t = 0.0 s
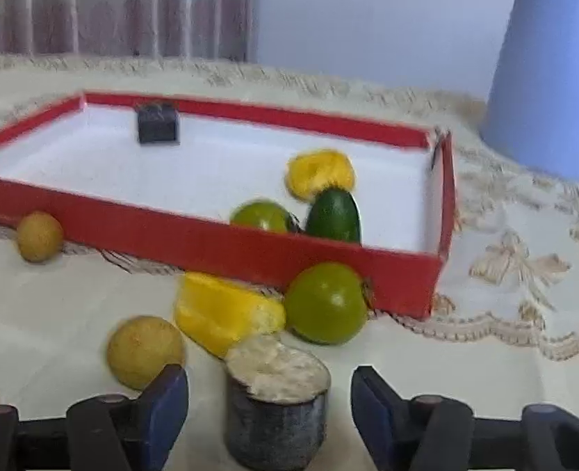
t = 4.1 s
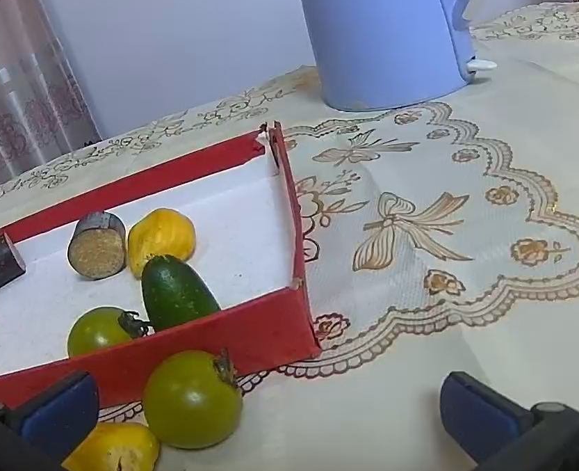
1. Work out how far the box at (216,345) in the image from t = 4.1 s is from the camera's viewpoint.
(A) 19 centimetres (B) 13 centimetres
A
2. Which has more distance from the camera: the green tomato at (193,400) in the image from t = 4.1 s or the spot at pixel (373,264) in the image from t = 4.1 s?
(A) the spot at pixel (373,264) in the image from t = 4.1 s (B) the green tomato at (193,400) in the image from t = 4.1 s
A
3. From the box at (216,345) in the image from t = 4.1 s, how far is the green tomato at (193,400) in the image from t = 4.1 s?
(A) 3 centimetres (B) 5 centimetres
A
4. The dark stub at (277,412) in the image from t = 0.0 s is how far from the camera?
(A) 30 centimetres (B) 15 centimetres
B
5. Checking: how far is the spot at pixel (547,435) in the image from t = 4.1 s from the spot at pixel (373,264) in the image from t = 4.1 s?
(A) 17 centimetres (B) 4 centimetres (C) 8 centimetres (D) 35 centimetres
A
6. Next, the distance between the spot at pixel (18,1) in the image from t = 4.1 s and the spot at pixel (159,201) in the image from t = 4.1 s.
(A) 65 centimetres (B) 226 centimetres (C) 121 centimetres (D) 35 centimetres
C
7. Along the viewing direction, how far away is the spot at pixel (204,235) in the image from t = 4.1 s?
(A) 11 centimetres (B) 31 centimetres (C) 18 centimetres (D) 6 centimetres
B
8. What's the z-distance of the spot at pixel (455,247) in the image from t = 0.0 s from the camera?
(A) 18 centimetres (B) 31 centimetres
B
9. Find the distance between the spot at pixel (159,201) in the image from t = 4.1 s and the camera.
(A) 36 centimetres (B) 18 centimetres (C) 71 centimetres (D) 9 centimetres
A
